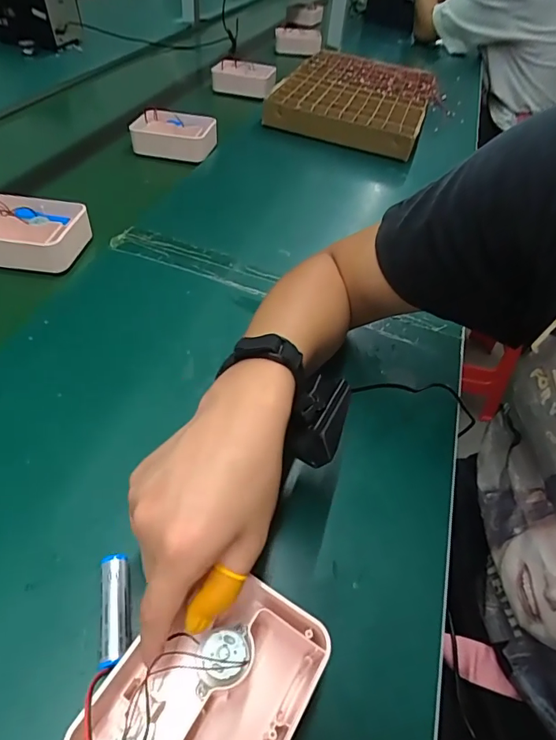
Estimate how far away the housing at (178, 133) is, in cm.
81.0
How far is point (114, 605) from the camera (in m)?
0.288
